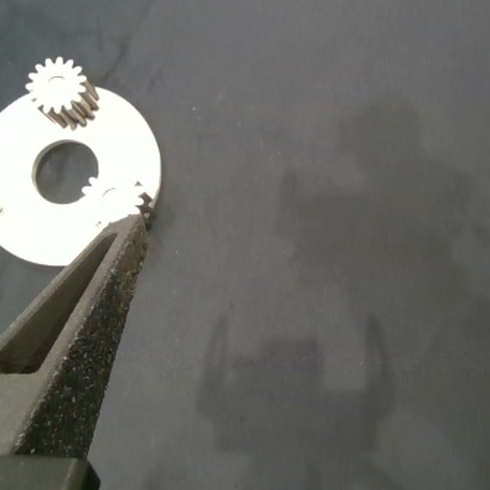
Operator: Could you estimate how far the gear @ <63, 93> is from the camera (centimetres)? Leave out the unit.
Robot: 33.0
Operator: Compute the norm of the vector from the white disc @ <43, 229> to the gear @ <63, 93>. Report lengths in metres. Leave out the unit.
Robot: 0.098
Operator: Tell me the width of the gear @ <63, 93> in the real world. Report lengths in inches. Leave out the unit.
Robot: 1.5
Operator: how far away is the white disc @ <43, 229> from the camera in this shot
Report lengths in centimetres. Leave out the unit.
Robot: 34.3
